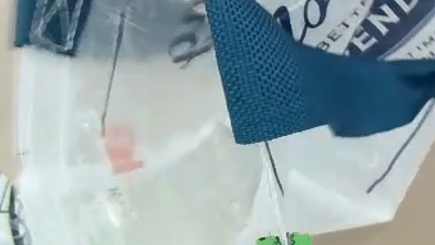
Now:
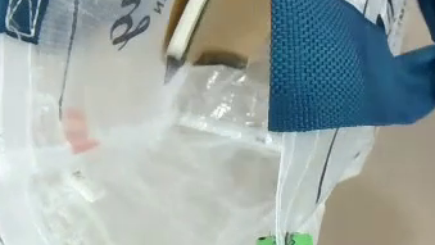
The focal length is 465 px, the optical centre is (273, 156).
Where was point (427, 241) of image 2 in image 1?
[418, 179]
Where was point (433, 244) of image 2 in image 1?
[425, 182]
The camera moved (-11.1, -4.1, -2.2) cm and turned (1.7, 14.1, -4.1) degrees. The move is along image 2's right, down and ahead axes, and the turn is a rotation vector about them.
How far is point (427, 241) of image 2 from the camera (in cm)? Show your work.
In image 1: (418, 179)
Lens distortion: too large to triangulate
Estimated depth ≈ 38.5 cm
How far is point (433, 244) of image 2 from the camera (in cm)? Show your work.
In image 1: (425, 182)
Lens distortion: too large to triangulate
Estimated depth ≈ 38.4 cm
